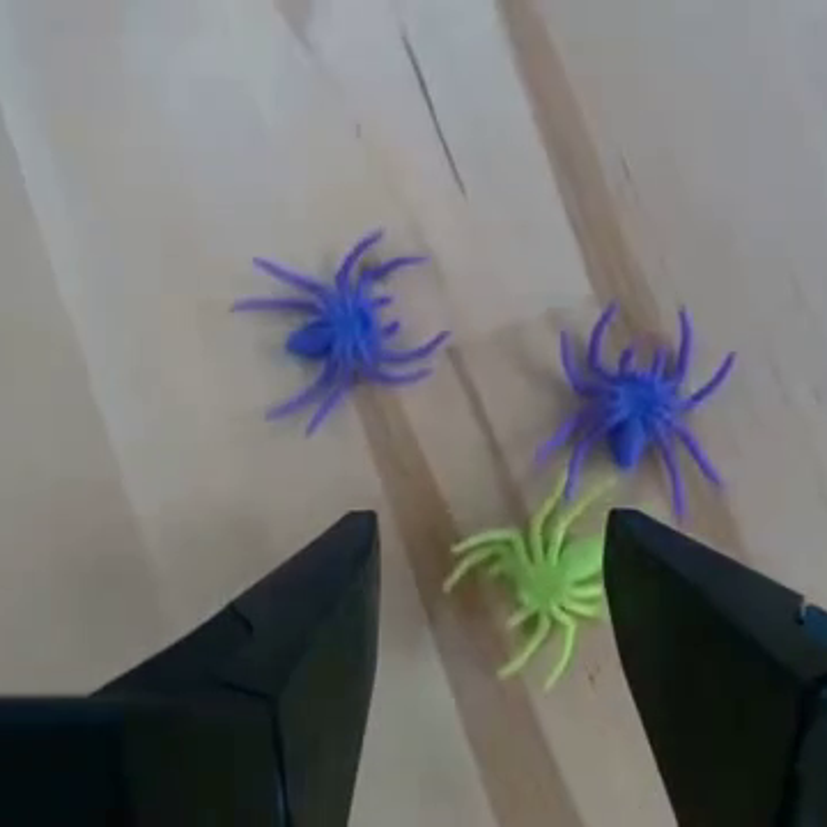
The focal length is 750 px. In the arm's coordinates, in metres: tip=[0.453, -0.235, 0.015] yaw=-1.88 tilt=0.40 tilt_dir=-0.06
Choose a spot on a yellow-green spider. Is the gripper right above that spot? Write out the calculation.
Yellow-green spider: pixel (538, 582)
Spot straight below the gripper: (504, 528)
Gap right in the image ≈ 0.006 m
Gap up in the image ≈ -0.009 m
Image right, in the arm's axes = (cos(yaw), sin(yaw)) = (cos(-1.88), sin(-1.88)) = (-0.304, -0.953)
Image up, in the arm's axes = (-sin(yaw), cos(yaw)) = (0.953, -0.304)
Move = gap right × image right + gap up × image up = 0.006 × (-0.304, -0.953) + (-0.009) × (0.953, -0.304) = (-0.010, -0.003) m
New position = tip + move = (0.453, -0.235) + (-0.010, -0.003) = (0.443, -0.238) m
Length of the move = √((-0.010)² + (-0.003)²) = 0.010 m
Lined up (within 0.02 m)? 0.010 < 0.02, so yes
